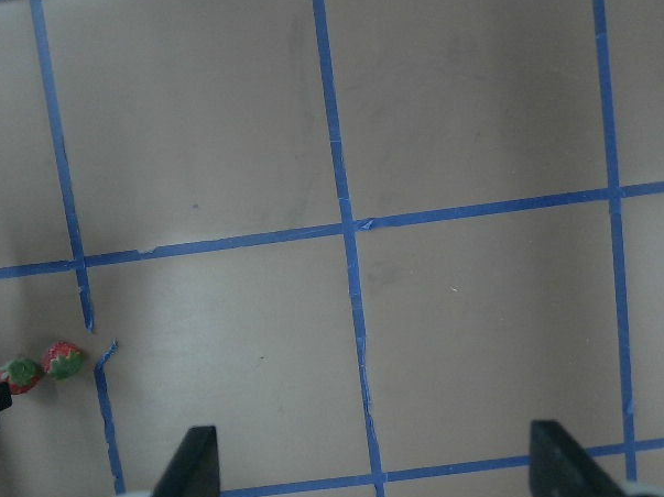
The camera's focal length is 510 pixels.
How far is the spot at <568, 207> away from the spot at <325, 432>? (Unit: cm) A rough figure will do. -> 30 centimeters.
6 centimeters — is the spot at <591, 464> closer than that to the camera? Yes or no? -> No.
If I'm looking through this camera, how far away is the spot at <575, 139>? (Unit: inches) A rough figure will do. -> 17 inches.
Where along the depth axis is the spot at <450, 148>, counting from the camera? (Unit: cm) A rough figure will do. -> 44 centimeters.
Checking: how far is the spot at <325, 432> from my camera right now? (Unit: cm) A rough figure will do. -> 47 centimeters.
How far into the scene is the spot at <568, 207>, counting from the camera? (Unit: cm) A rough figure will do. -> 45 centimeters.
